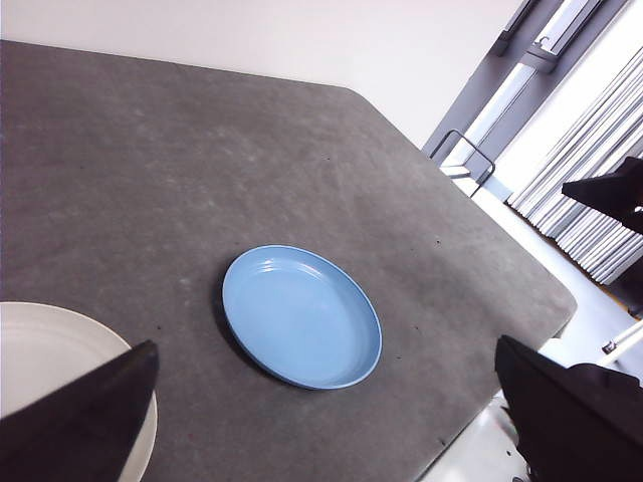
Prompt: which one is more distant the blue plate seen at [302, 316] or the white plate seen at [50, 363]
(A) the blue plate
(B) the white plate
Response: (A)

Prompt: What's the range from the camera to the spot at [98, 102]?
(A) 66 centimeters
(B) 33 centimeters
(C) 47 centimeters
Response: (A)

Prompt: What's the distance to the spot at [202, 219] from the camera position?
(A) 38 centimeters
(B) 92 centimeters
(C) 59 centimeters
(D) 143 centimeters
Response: (C)

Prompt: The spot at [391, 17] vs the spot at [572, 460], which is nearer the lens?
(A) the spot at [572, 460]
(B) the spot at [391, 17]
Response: (A)

